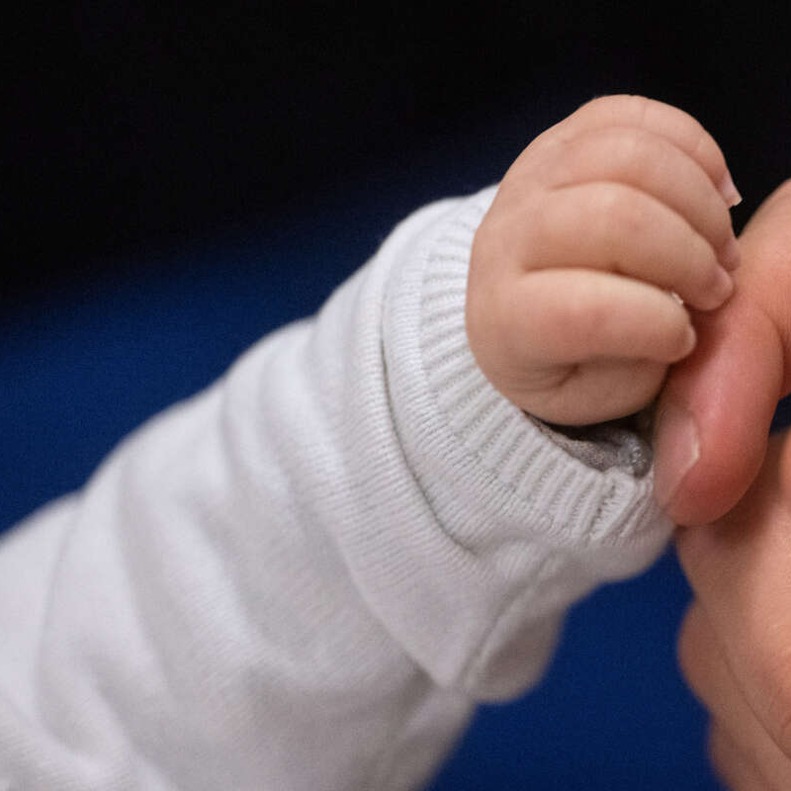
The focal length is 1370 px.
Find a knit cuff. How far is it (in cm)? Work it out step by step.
Position in the image: (511, 429)
Edges: (414, 262), (636, 569)
Span in the image = sqrt((636 - 414)**2 + (569 - 262)**2) = 379 px
Physical span ~ 4.6 cm
Distance from the camera = focal length * physical span / span in the image = 1370 * 4.6 / 379 = 16.6 cm
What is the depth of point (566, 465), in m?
0.164
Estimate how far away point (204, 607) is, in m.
0.199
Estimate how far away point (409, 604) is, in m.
0.182
